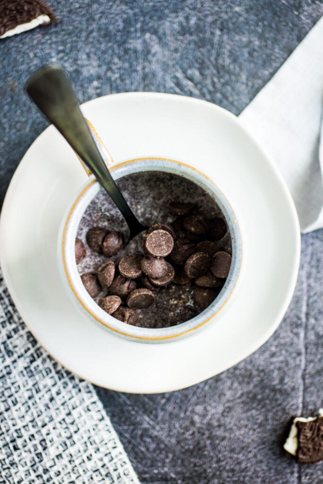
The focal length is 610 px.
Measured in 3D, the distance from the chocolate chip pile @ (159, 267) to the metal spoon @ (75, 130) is 8.5 cm.
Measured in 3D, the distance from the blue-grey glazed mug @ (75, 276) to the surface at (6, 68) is 17.5 cm.
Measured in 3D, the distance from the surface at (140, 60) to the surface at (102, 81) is 2.9 cm.
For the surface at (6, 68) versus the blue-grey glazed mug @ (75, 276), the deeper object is the surface at (6, 68).
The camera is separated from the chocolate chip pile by 32.5 cm.
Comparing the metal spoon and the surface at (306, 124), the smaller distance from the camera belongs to the metal spoon.
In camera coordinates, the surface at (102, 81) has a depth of 41.0 cm.
